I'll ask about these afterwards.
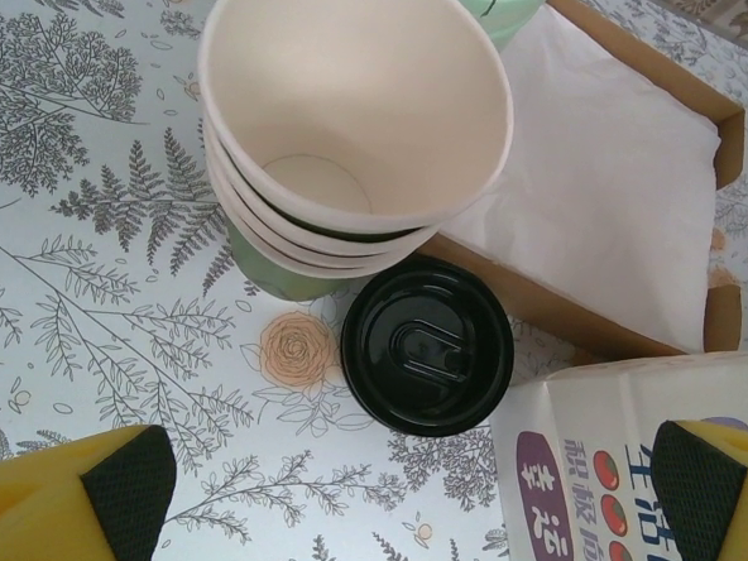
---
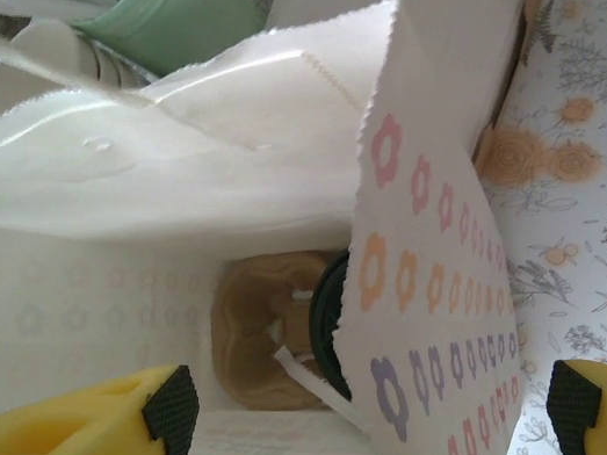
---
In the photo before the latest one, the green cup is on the right.
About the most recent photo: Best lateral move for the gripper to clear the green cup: right.
